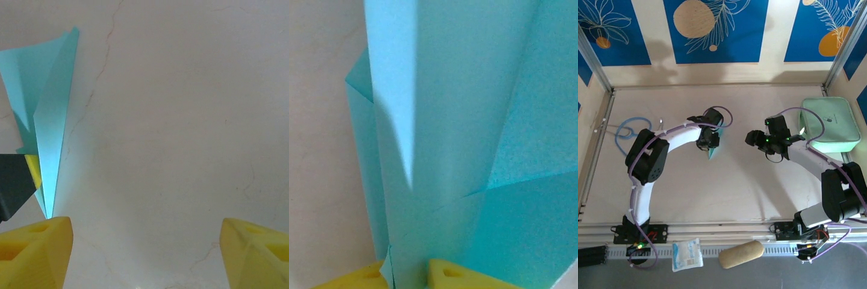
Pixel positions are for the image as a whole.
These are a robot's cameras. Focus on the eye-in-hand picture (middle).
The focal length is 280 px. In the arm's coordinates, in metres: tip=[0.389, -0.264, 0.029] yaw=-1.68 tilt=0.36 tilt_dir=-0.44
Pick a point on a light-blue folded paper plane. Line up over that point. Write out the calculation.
Light-blue folded paper plane: pixel (464, 106)
Where the gripper would land: (412, 273)
Gap right in the picture: about 0.019 m
Gap up in the picture: about 0.055 m
Picture right, in the arm's axes = (cos(yaw), sin(yaw)) = (cos(-1.68), sin(-1.68)) = (-0.109, -0.994)
Picture up, in the arm's axes = (-sin(yaw), cos(yaw)) = (0.994, -0.109)
Move = gap right * picture right + gap up * picture up = 0.019 * (-0.109, -0.994) + 0.055 * (0.994, -0.109) = (0.053, -0.025) m
Goal = tip + move = (0.389, -0.264) + (0.053, -0.025) = (0.442, -0.289) m
Length of the move = sqrt(0.053^2 + (-0.025)^2) = 0.059 m
Already lined up (within 0.02 m)? 0.059 >= 0.02, so no
